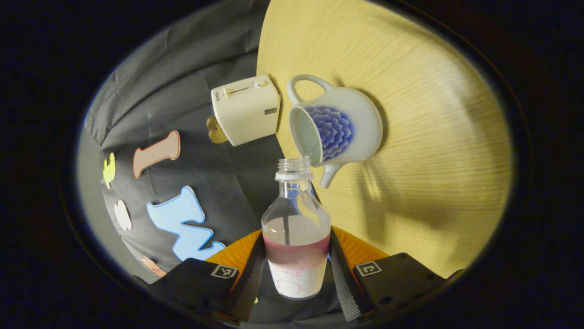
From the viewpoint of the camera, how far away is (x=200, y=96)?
0.486 m

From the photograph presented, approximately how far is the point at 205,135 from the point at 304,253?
1.836ft

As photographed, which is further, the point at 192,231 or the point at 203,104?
the point at 203,104

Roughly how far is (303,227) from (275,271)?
2.61 inches

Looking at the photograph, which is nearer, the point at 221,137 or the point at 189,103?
the point at 221,137

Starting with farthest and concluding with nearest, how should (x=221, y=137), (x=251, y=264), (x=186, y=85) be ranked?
(x=186, y=85), (x=221, y=137), (x=251, y=264)

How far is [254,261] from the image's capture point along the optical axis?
0.082 m

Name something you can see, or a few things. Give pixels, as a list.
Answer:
- wooden table (433, 136)
- open white teapot (340, 125)
- clear water bottle (296, 228)

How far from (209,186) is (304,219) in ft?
1.530

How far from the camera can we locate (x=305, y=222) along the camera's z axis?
0.334 feet

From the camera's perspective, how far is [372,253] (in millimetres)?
77

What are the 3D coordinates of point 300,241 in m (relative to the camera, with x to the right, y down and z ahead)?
(0.005, 0.063, 0.096)

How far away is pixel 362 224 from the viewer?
219 millimetres

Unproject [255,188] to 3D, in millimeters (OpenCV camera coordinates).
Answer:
(-132, 83, 490)

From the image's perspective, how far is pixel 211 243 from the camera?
1.353 feet

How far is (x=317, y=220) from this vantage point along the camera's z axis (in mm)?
104

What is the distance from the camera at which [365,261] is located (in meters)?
0.070

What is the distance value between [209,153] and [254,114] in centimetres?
28.6
